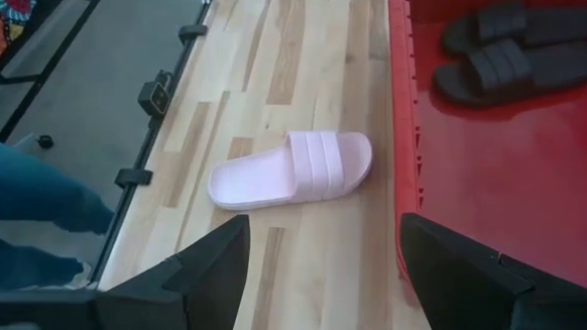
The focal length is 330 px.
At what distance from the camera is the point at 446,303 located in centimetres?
8.0

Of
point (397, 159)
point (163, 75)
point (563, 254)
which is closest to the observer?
point (397, 159)

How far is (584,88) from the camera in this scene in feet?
1.66

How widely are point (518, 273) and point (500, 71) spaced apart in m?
0.52

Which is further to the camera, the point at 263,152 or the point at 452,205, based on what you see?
the point at 263,152

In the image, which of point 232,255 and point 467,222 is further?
point 467,222

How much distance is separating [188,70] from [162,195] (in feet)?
0.90

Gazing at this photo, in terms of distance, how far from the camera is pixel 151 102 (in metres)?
0.57

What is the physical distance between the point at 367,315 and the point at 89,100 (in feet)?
6.54

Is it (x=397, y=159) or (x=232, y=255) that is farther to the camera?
(x=397, y=159)

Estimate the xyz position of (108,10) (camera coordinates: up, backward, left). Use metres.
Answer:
(1.079, -2.293, 1.295)

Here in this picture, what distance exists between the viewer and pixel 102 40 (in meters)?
2.12

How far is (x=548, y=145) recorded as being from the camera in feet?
1.55

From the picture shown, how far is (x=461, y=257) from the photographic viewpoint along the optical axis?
2.90 inches

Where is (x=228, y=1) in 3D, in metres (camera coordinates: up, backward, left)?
(0.377, -0.758, 0.150)

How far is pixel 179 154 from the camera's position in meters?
0.56

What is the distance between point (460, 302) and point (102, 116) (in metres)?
2.04

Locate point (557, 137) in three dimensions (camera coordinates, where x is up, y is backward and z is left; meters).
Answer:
(0.040, -0.477, -0.389)

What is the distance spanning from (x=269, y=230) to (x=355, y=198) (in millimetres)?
134

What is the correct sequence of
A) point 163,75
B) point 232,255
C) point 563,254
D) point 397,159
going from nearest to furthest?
point 232,255
point 397,159
point 563,254
point 163,75

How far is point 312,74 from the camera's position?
0.61m

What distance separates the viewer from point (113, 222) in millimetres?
509

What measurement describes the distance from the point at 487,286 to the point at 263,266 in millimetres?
409
